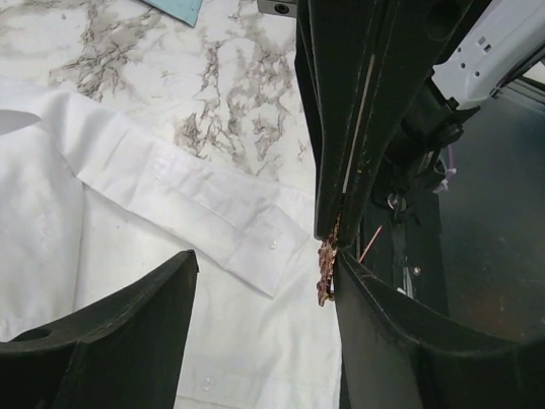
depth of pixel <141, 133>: 43 centimeters
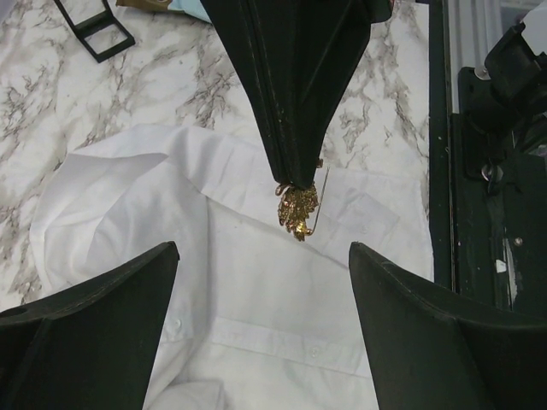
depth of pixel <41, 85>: 50 centimeters
